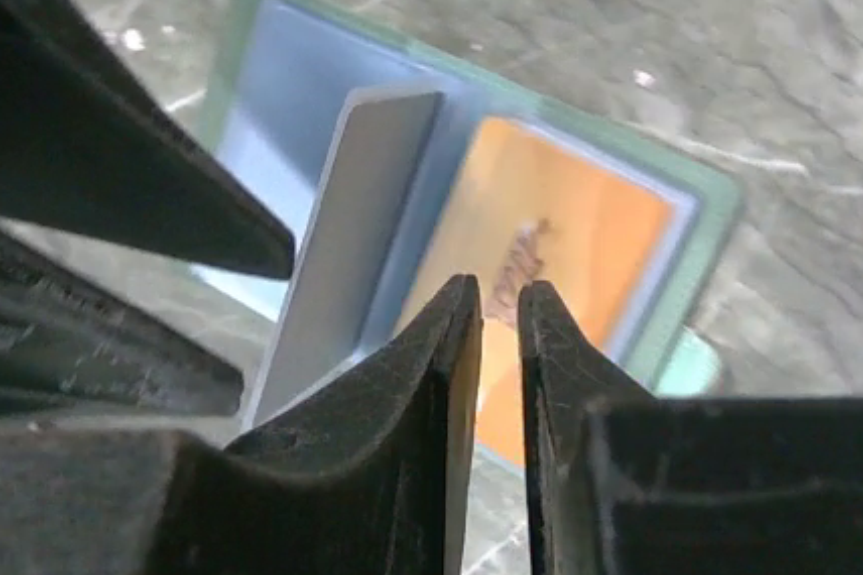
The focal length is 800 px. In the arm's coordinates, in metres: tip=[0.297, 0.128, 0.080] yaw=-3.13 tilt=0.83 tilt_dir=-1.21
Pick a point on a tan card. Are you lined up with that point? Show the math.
Tan card: at (535, 210)
Spot straight below the gripper: (608, 230)
Error right in the picture ≈ -0.021 m
Error up in the picture ≈ 0.004 m
Picture right, in the arm's axes = (cos(yaw), sin(yaw)) = (cos(-3.13), sin(-3.13)) = (-1.000, -0.012)
Picture up, in the arm's axes = (-sin(yaw), cos(yaw)) = (0.012, -1.000)
Move = error right · picture right + error up · picture up = -0.021 · (-1.000, -0.012) + 0.004 · (0.012, -1.000) = (0.021, -0.004) m
Target = tip + move = (0.297, 0.128) + (0.021, -0.004) = (0.318, 0.124) m
Distance to move = √(0.021² + (-0.004)²) = 0.021 m
Lined up (within 0.02 m)? 0.021 ≥ 0.02, so no
